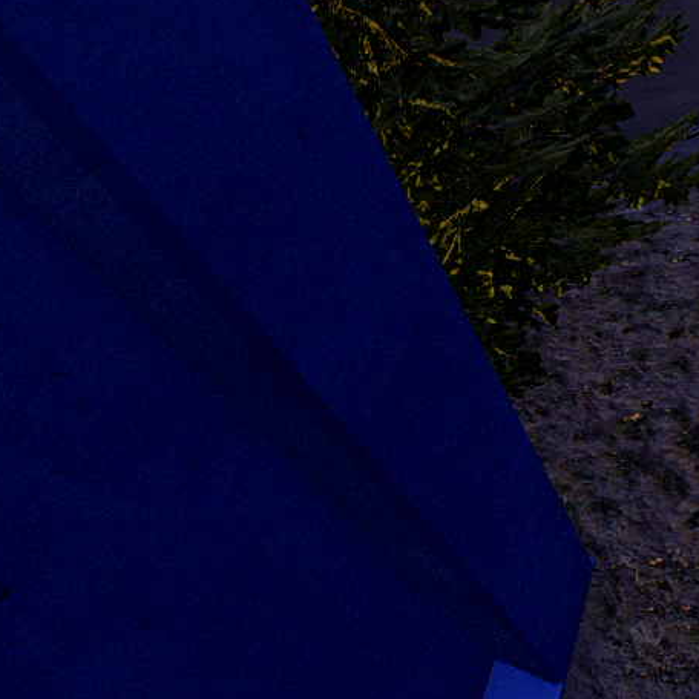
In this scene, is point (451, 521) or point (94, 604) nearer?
point (94, 604)

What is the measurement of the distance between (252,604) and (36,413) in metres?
1.18

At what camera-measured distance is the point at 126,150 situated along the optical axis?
119 centimetres

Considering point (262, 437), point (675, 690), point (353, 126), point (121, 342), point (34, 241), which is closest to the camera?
point (34, 241)

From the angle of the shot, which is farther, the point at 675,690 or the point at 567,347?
the point at 567,347

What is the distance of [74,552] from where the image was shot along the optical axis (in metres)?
1.52

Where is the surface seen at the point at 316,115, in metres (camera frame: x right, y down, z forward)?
(-0.11, -0.75, 1.66)

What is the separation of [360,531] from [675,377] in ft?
12.4

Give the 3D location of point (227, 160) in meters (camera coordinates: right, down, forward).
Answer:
(-0.34, -0.52, 1.40)

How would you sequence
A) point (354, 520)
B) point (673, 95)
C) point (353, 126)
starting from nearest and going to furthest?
1. point (353, 126)
2. point (354, 520)
3. point (673, 95)

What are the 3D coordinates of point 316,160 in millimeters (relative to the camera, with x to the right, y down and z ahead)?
(-109, -611, 1652)

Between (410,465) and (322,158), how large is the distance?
1.21 metres

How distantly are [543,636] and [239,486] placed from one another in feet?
7.95

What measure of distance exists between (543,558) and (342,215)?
8.49ft

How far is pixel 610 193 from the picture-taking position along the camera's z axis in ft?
16.0

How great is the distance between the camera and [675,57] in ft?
22.4

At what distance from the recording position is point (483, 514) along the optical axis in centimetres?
248

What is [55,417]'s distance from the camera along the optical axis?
1498mm

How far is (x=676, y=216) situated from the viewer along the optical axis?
6222 mm

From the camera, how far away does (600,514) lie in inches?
162

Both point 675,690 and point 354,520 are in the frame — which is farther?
point 675,690

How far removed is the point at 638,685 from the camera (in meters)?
3.18

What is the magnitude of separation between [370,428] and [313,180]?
0.89 m
